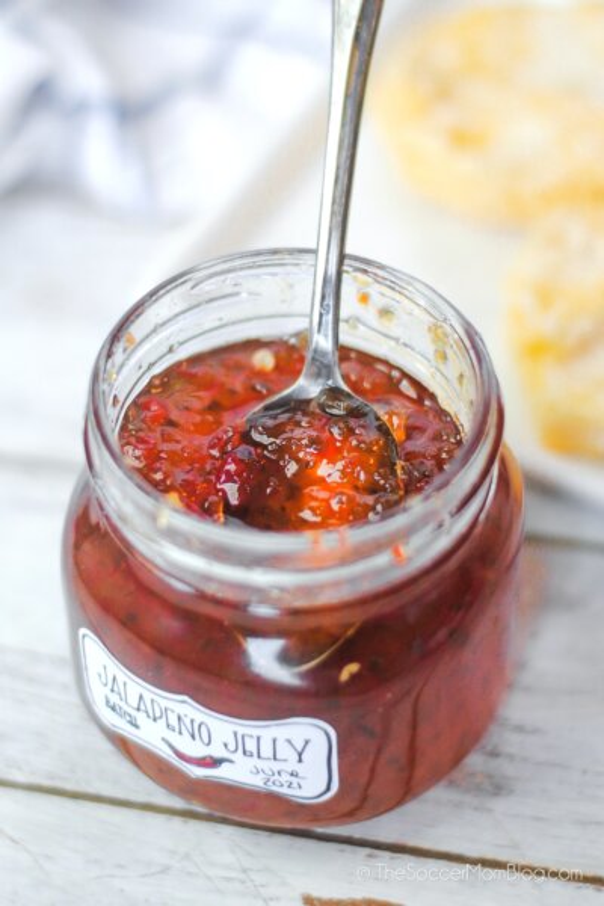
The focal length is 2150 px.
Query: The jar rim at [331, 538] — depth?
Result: Approximately 40.5 cm.
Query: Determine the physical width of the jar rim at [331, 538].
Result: Approximately 8.0 cm.
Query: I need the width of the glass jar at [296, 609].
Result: Approximately 9.1 cm.
